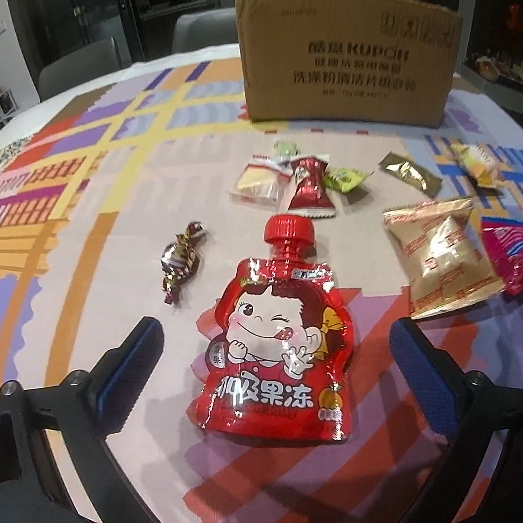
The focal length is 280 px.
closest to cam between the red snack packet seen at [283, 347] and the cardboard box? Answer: The red snack packet
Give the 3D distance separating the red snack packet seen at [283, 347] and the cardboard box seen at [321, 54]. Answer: 252 millimetres
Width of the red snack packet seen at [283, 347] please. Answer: 75 millimetres
